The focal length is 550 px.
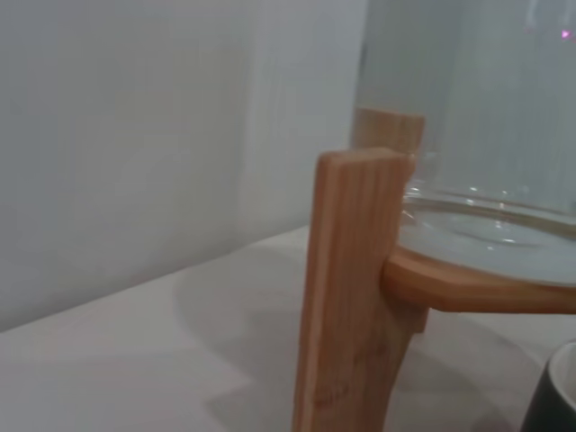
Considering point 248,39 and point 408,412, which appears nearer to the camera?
point 408,412

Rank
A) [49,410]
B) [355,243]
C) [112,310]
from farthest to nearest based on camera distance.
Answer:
[112,310] > [49,410] > [355,243]

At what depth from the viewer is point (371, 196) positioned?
0.202m

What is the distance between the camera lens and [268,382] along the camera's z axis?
0.308m

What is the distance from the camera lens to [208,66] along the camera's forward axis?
0.394 meters

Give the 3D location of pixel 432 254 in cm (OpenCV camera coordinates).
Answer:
(6.1, 1.5, 22.4)

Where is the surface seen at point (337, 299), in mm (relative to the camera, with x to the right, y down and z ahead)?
(21, 31, 208)

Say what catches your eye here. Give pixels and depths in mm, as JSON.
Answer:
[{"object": "stand leg", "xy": [351, 288], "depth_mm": 210}]

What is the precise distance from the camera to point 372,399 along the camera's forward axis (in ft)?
0.797

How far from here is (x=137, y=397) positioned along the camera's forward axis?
0.948ft

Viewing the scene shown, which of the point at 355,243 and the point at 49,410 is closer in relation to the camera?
the point at 355,243

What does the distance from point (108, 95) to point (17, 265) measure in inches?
4.63

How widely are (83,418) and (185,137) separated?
20.5 centimetres

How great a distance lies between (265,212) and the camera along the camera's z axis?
1.636 ft

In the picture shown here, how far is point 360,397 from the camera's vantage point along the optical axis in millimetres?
237

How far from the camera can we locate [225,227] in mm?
465

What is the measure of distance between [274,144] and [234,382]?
233 mm

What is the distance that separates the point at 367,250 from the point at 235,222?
273mm
